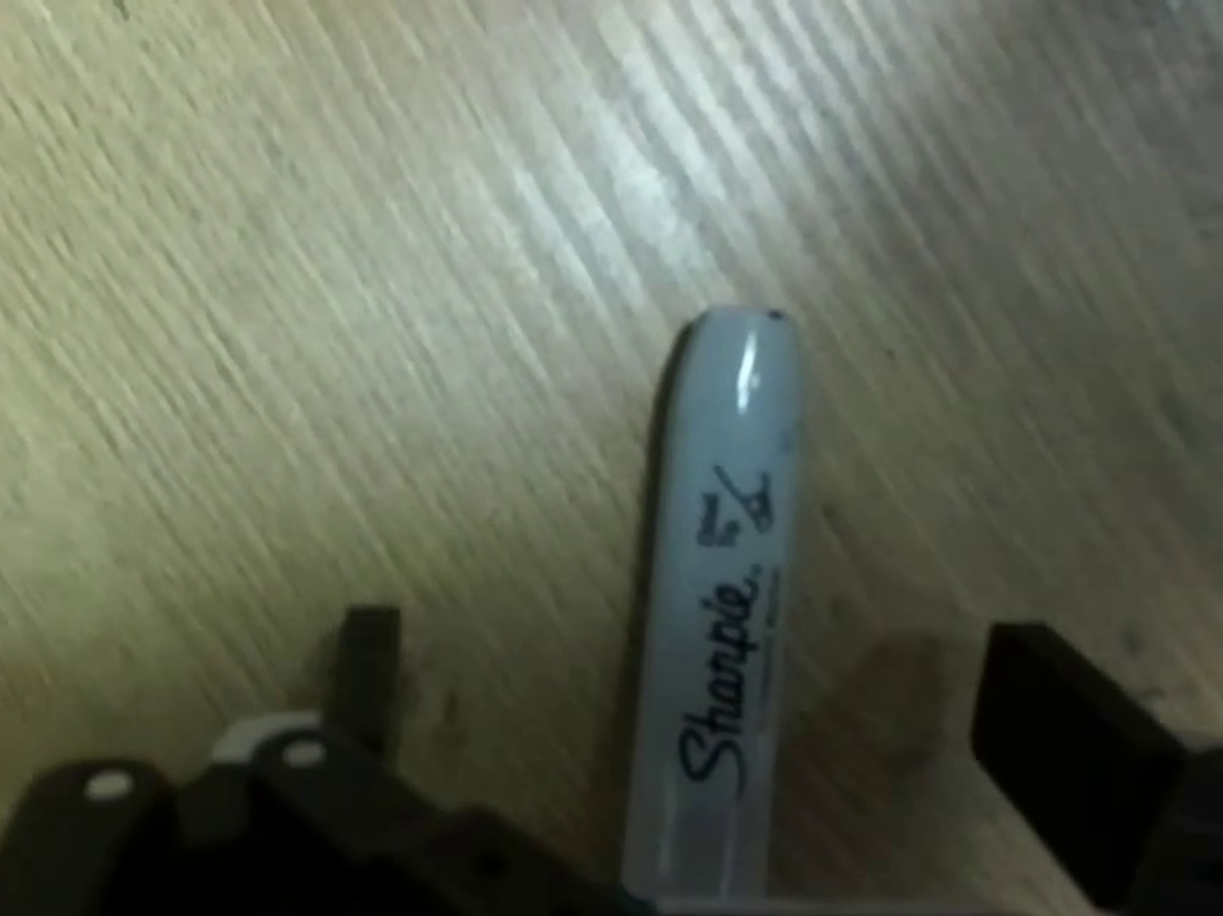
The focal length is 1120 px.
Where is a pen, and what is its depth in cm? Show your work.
Pixel: (719, 611)
Opposite edges: (644, 600), (783, 611)
Span in pixels = √((783 - 644)² + (611 - 600)²) = 139 px
True span ≈ 2.0 cm
Distance = focal length · true span / span in pixels = 1120 · 2.0 / 139 = 16.1 cm
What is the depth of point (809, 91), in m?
0.165
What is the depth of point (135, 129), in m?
0.166
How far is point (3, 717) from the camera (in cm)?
17.4
